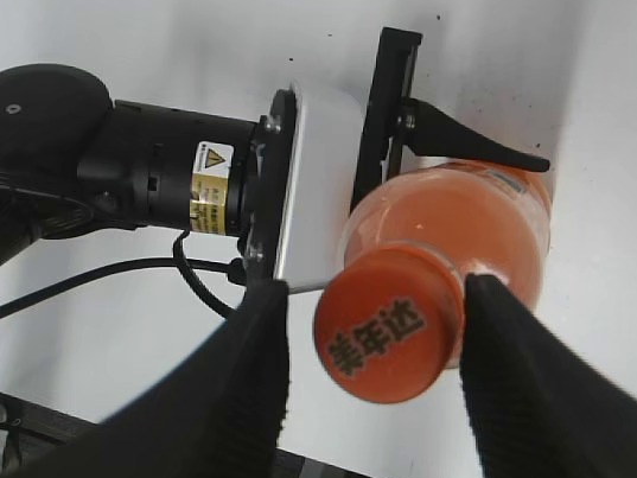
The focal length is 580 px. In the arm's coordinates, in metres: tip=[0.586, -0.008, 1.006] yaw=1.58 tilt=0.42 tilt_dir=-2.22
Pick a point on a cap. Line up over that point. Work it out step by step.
Cap: at (374, 344)
Where the gripper would land: (376, 320)
Error right in the image ≈ 0.002 m
Error up in the image ≈ -0.001 m
Image right, in the arm's axes = (cos(yaw), sin(yaw)) = (cos(1.58), sin(1.58)) = (-0.009, 1.000)
Image up, in the arm's axes = (-sin(yaw), cos(yaw)) = (-1.000, -0.009)
Move = error right × image right + error up × image up = 0.002 × (-0.009, 1.000) + (-0.001) × (-1.000, -0.009) = (0.001, 0.002) m
Target = tip + move = (0.586, -0.008) + (0.001, 0.002) = (0.587, -0.006) m
Length of the move = √(0.001² + 0.002²) = 0.002 m
Lined up before the move (within 0.02 m)? 0.002 < 0.02, so yes
